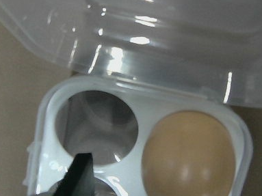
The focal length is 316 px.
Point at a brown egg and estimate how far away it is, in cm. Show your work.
Pixel: (188, 164)
Endpoints: (141, 166), (235, 166)
Span in the image = 235 - 141 = 94 px
Physical span ≈ 4.0 cm
Distance = focal length * physical span / span in the image = 316 * 4.0 / 94 = 13.4 cm
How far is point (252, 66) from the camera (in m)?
0.179
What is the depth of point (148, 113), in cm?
14.9
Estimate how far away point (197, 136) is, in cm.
13.1
